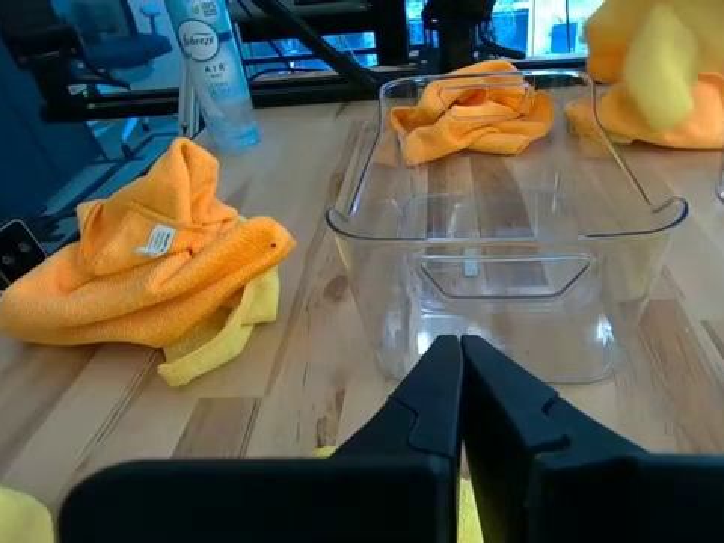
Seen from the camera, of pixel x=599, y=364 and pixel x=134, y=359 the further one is pixel x=134, y=359.
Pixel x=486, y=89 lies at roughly 52.9 centimeters from the camera.
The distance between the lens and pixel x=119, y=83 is 77.9 centimeters.
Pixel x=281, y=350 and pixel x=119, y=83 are 64.8 centimeters apart.
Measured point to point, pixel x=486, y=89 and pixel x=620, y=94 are 14.0 centimeters apart.
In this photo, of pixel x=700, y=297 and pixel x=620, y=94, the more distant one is pixel x=620, y=94.
